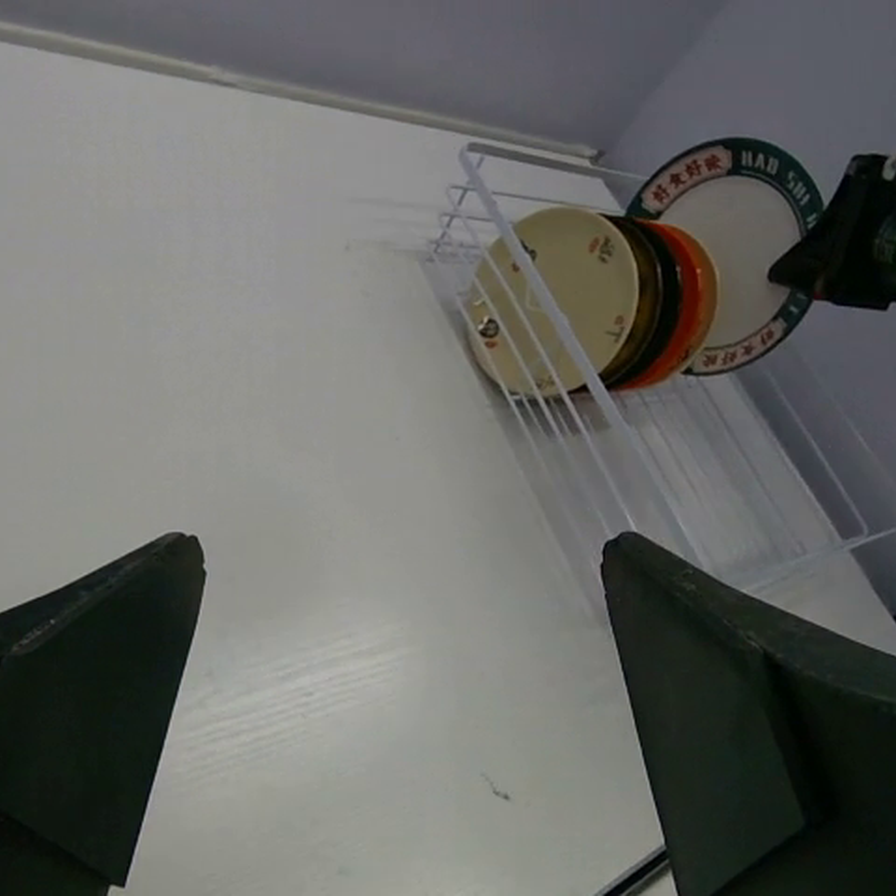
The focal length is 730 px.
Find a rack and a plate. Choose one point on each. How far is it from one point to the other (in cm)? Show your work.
Rack: pixel (743, 467), depth: about 74.5 cm
Plate: pixel (738, 195), depth: about 60.1 cm
Difference across the image: about 23.7 cm
Depth difference = 74.5 - 60.1 = 14.4 cm
Distance = sqrt(difference across the image^2 + depth difference^2) = sqrt(23.7^2 + 14.4^2) = 27.7 cm
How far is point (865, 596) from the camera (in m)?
0.74
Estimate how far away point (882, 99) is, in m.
0.74
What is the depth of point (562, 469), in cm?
60.4
